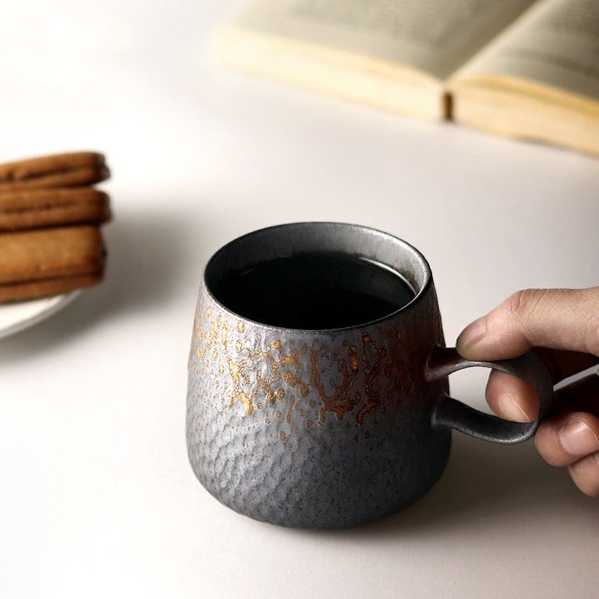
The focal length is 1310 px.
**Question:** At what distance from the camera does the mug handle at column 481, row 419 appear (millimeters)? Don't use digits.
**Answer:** four hundred forty-seven millimetres

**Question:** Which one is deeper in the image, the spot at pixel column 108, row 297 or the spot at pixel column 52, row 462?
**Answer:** the spot at pixel column 108, row 297

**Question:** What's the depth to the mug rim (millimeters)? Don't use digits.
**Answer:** four hundred sixty-four millimetres

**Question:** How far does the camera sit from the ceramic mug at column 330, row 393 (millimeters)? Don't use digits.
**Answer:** four hundred fifteen millimetres

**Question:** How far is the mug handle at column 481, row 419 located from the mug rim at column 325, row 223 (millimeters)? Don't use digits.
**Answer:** eighty-eight millimetres

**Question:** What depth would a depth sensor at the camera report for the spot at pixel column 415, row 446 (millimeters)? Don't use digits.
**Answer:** four hundred thirty-eight millimetres

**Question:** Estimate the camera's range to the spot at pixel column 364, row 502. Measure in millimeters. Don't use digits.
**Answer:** four hundred thirty-eight millimetres

